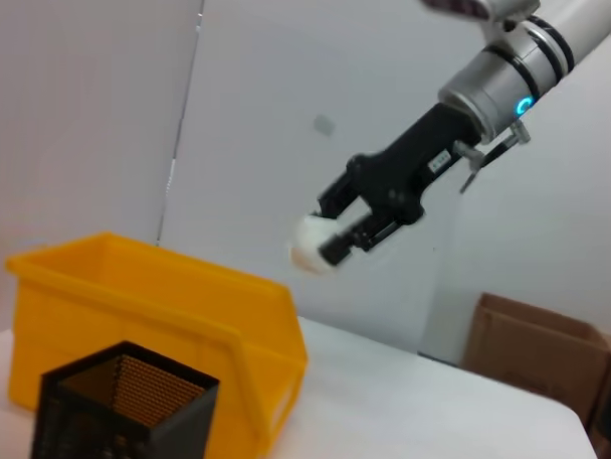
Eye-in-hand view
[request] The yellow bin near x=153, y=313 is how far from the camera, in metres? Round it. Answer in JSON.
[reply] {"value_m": 0.42}
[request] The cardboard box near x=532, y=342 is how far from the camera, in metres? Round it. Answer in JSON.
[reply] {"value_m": 2.44}
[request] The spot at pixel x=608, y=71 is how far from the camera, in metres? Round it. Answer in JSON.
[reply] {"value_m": 2.54}
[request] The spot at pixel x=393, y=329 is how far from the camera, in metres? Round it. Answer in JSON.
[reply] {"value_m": 0.87}
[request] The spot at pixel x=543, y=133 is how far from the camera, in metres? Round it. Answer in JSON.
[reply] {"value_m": 2.62}
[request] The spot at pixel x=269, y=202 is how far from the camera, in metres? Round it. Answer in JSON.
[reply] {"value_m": 0.87}
